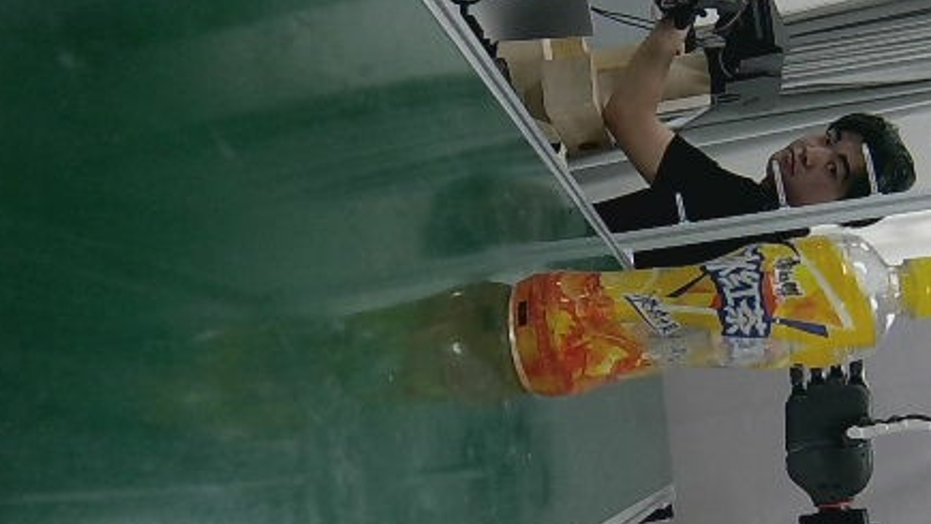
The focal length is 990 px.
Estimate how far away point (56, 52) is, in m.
0.169
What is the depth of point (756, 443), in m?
1.611
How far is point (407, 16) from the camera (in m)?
0.375
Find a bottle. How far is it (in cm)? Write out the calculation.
Pixel: (812, 300)
Edges: (724, 258), (736, 366)
Span in the image = sqrt((736 - 724)^2 + (366 - 258)^2) = 109 px
Real span ≈ 5.8 cm
Distance = focal length * real span / span in the image = 990 * 5.8 / 109 = 52.7 cm
